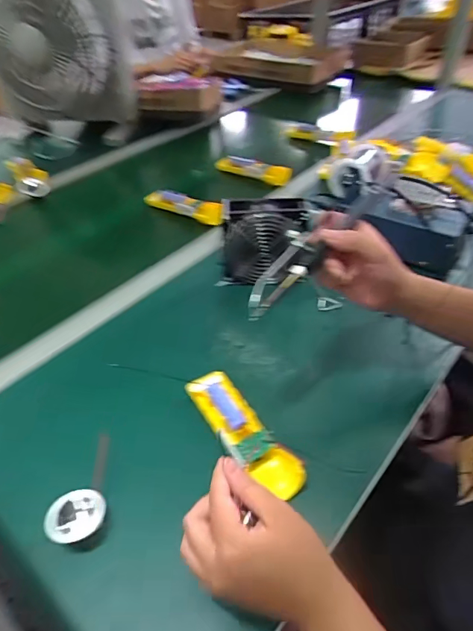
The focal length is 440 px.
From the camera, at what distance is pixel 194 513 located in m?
0.328

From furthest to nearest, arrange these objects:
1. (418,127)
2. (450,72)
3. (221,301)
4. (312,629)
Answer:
(450,72), (418,127), (221,301), (312,629)

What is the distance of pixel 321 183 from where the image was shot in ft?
2.873

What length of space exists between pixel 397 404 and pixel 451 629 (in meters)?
0.218

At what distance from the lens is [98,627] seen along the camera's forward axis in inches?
13.52

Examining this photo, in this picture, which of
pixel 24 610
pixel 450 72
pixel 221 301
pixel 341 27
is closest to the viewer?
pixel 24 610

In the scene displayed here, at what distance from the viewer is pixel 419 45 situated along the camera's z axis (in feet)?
4.286

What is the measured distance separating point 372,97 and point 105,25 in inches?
30.76

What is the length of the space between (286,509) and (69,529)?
0.649ft

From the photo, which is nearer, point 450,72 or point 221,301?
point 221,301

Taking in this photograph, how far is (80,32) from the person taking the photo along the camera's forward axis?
0.975 meters

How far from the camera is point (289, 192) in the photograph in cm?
87.7

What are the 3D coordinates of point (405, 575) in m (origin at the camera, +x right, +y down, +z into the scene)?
(0.171, 0.263, 0.444)

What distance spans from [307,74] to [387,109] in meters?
0.313

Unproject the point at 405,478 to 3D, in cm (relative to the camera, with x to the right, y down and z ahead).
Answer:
(20.8, 20.1, 54.0)

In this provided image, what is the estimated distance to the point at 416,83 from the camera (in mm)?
1328

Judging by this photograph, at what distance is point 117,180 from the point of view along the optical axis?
3.469ft

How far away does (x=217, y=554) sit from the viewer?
0.294m

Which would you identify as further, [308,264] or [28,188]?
[28,188]

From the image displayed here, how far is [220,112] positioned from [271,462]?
3.307ft

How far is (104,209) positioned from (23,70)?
349mm

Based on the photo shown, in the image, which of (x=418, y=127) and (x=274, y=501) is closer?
(x=274, y=501)

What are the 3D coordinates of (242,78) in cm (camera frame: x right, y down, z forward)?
(1.9, -72.6, 134.6)
